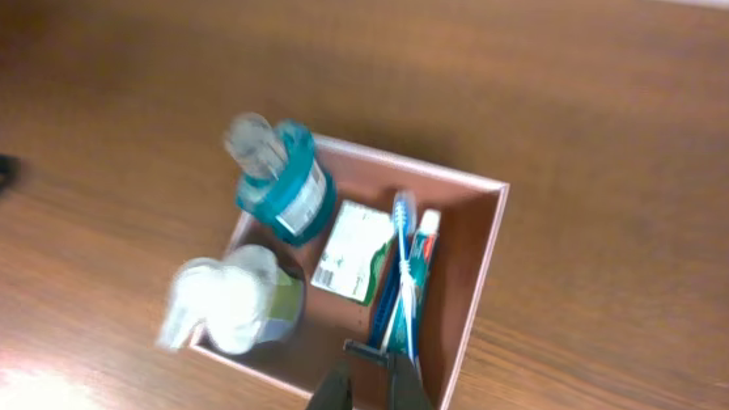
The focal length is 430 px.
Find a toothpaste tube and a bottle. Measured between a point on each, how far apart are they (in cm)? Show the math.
Toothpaste tube: pixel (395, 345), depth ≈ 37.8 cm
Bottle: pixel (287, 186), depth ≈ 31.7 cm
Offset in the image plane ≈ 16.1 cm
Depth offset = 37.8 − 31.7 = 6.1 cm
Total distance = √(offset in the image plane² + depth offset²) = √(16.1² + 6.1²) = 17.2 cm
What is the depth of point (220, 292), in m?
0.259
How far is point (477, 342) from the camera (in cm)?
38.0
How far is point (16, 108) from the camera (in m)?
0.539
